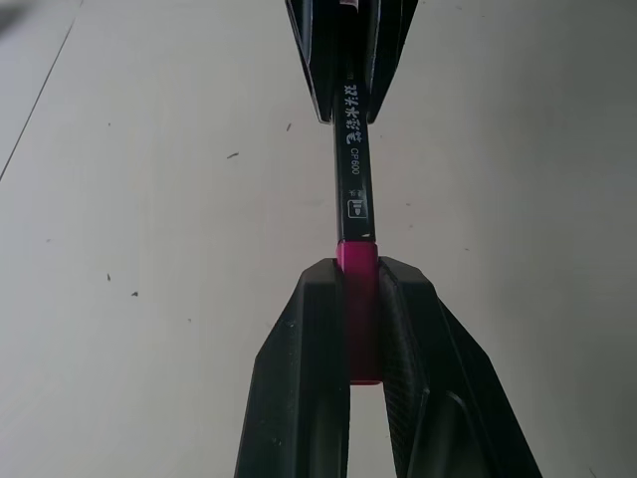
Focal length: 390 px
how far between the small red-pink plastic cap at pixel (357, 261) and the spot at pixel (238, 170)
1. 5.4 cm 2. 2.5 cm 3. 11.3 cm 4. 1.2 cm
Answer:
3. 11.3 cm
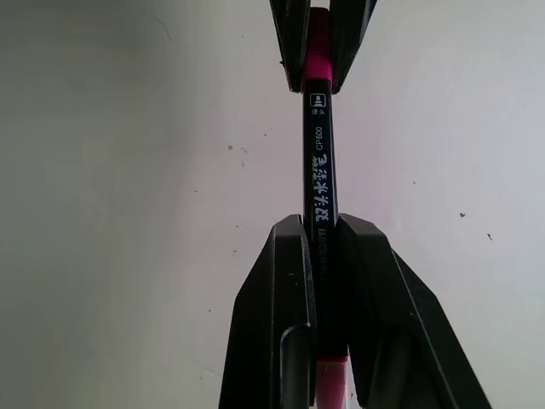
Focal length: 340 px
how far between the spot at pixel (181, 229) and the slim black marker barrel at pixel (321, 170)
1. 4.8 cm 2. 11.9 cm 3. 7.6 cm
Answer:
3. 7.6 cm
